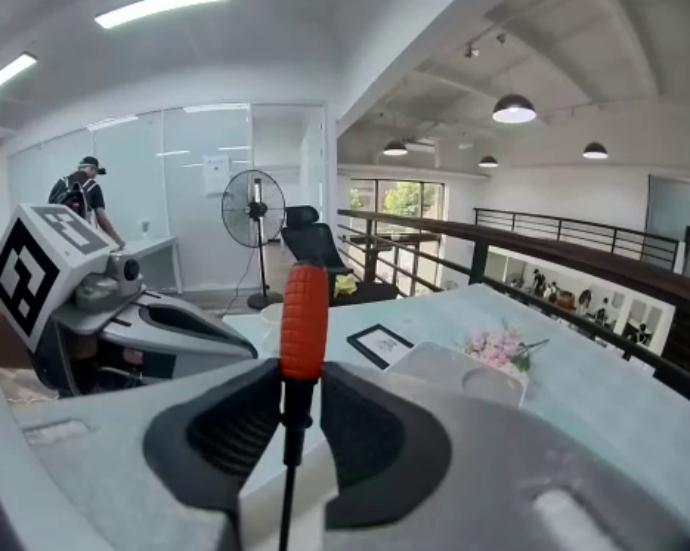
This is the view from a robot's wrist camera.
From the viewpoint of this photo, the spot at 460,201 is 6.43 meters away.
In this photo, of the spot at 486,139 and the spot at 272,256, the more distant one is the spot at 486,139.
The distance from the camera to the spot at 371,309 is 0.74 meters.
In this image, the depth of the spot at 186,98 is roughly 1.84 meters.
